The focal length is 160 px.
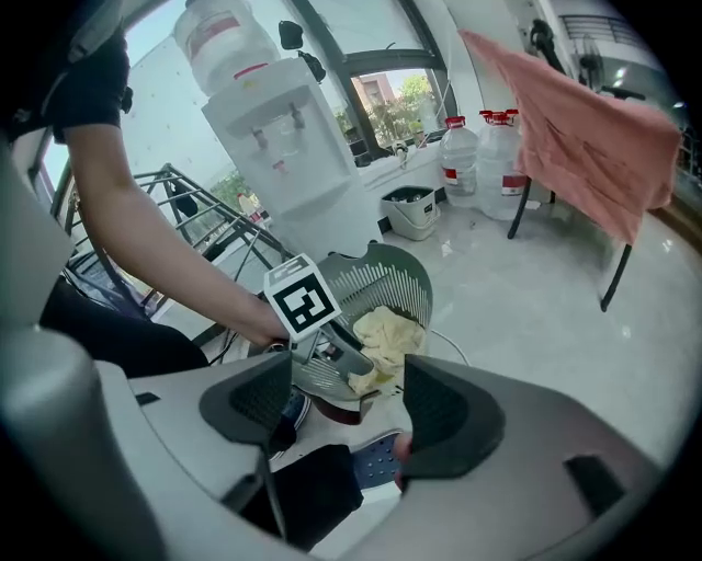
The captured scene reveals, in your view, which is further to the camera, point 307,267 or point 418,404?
point 307,267

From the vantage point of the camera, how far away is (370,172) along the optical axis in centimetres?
78.9

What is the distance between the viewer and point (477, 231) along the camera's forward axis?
70.1 cm

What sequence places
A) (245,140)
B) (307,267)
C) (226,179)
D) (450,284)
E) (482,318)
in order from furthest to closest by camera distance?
(226,179) → (450,284) → (482,318) → (245,140) → (307,267)

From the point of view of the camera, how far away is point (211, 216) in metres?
0.808

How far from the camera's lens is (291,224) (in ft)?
1.570

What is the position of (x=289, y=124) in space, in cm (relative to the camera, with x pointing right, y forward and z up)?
(-15.7, 34.5, 40.9)

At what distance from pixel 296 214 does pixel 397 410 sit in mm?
620

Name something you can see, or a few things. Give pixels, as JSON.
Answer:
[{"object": "clear water bottles", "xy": [461, 160]}]

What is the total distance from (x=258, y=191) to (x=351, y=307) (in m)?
0.461

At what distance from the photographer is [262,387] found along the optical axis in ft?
0.200

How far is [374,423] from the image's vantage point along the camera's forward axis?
36.6 cm

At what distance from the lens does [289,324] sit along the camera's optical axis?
0.185 meters

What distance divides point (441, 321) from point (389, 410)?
0.321 meters

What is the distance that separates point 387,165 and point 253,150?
2.284ft

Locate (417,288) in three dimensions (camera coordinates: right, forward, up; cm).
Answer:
(16.6, 37.6, -3.2)

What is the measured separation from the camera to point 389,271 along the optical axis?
1.445 ft

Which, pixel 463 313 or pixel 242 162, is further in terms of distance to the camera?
pixel 463 313
